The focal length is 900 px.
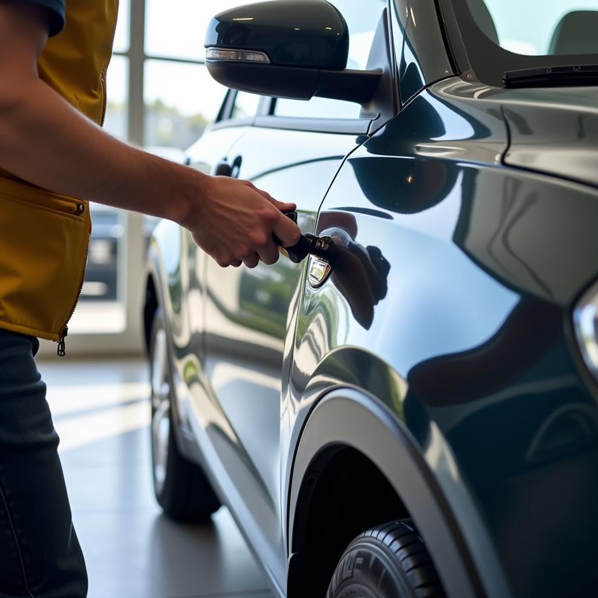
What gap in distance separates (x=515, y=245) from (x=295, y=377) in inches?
18.8

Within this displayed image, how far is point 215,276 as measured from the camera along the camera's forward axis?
5.69ft

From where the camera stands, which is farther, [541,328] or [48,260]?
[48,260]

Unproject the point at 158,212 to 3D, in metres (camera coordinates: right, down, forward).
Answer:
(-0.16, -0.10, 1.03)

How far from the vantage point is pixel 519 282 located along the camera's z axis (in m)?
0.75

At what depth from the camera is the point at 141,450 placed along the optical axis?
3.23 meters

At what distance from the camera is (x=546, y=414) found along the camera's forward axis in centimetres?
70

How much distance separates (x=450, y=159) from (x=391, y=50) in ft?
1.13

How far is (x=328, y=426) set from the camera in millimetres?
1054

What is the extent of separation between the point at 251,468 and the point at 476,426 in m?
0.81

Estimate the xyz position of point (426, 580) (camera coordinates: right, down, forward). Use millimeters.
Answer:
(121, 268, 861)

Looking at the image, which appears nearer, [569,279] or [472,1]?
[569,279]

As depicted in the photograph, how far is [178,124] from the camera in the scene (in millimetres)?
5157

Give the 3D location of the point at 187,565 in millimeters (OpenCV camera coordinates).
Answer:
(-278, 664, 2242)

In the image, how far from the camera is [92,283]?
524 cm

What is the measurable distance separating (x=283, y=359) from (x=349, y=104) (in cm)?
39

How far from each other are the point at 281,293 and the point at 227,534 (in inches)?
51.7

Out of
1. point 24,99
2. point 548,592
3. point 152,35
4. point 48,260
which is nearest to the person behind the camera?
point 548,592

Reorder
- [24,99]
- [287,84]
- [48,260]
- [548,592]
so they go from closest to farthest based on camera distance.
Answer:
[548,592], [24,99], [48,260], [287,84]

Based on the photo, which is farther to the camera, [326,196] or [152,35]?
[152,35]

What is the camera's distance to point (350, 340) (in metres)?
1.00

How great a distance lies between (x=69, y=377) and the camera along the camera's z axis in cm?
433

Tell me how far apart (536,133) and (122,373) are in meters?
3.83
